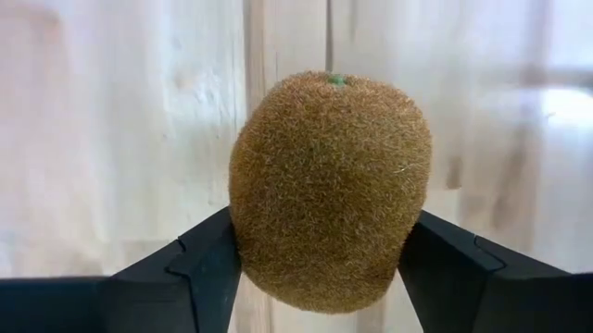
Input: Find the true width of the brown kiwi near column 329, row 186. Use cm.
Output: 5.3 centimeters.
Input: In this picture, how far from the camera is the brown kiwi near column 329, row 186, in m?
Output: 0.077 meters.
